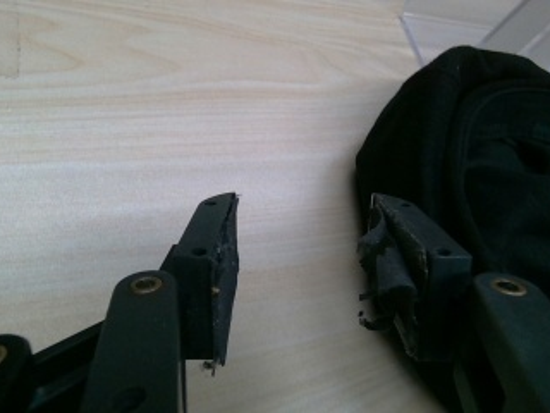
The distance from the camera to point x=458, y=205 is 0.131 m.
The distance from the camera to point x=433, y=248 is 0.077 m.
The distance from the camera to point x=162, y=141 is 0.158 m.
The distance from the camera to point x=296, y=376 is 0.137 m.
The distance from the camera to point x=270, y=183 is 0.167 m.
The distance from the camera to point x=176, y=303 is 0.065 m.
